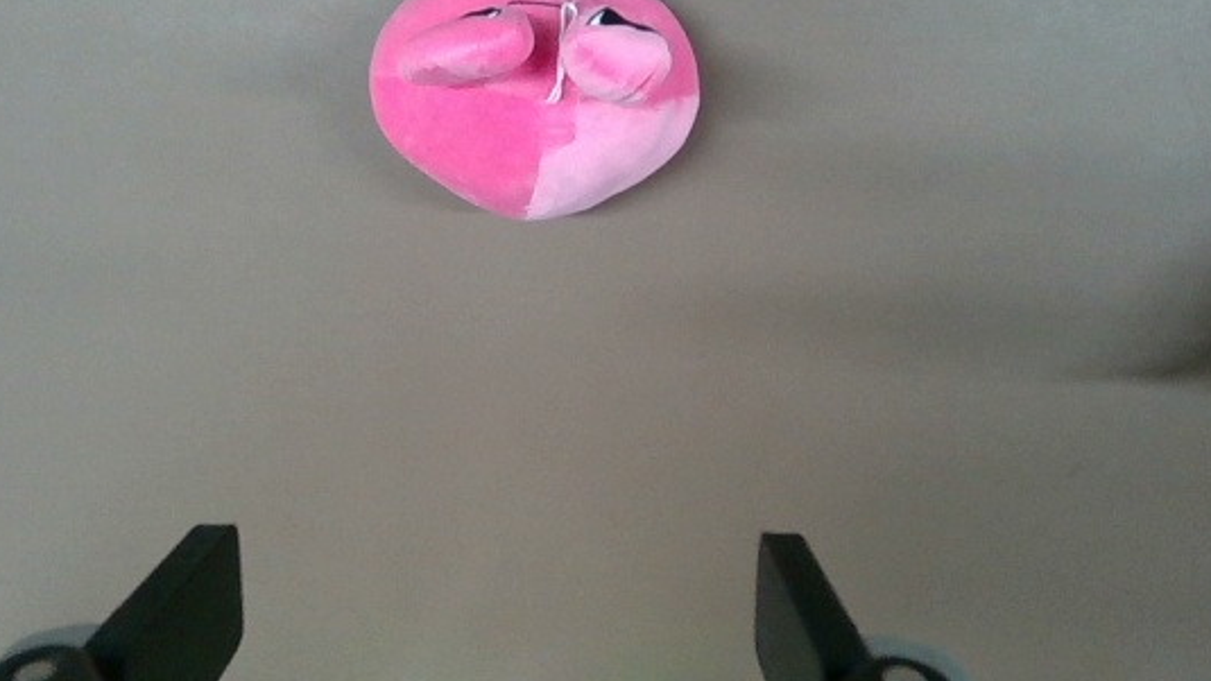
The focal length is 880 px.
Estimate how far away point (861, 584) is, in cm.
61.5
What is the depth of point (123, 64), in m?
0.575
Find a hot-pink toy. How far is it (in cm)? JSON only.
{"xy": [535, 82], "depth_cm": 41.8}
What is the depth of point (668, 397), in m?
0.595
